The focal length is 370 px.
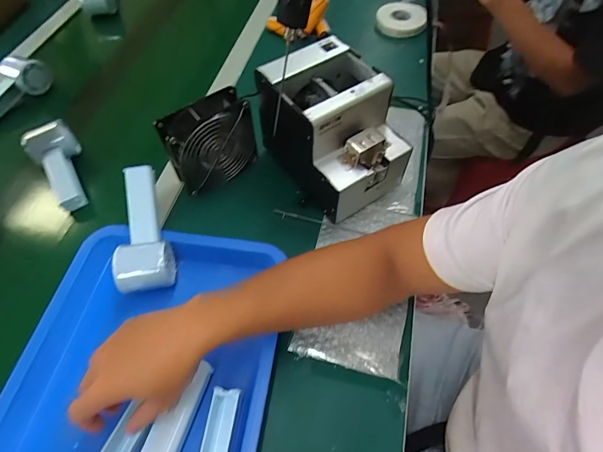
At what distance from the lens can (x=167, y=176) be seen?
0.53 meters

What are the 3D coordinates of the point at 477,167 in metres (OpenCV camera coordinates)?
(0.459, -0.152, 0.976)

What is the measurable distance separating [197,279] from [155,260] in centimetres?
6.8

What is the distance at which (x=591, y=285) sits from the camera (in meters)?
0.23

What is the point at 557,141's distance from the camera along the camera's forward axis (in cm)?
86.3

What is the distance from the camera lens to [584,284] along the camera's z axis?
23.4 cm

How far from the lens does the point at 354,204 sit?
51.9 centimetres

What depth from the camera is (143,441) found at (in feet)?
1.17

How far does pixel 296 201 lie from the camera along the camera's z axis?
538mm

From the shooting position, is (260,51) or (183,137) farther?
(260,51)

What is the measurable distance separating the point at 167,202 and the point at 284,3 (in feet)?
0.99

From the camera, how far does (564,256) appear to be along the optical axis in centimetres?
24.7

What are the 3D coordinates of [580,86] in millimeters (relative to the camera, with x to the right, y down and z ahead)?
(552, -276, 742)

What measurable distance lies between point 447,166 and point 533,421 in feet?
2.64

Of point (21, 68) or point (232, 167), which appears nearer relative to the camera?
point (232, 167)

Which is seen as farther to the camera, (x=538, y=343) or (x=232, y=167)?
(x=232, y=167)

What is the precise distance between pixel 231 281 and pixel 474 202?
0.30 meters

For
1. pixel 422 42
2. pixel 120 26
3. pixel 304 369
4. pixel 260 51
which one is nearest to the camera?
pixel 304 369

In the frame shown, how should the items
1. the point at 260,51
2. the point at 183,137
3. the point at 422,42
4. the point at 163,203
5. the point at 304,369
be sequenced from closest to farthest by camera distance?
the point at 304,369 < the point at 183,137 < the point at 163,203 < the point at 260,51 < the point at 422,42

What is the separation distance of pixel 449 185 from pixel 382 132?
62.5cm

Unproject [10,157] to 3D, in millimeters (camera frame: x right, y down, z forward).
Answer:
(-533, -126, 685)

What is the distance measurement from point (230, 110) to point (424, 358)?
17.98 inches

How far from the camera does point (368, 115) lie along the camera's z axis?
1.543 feet
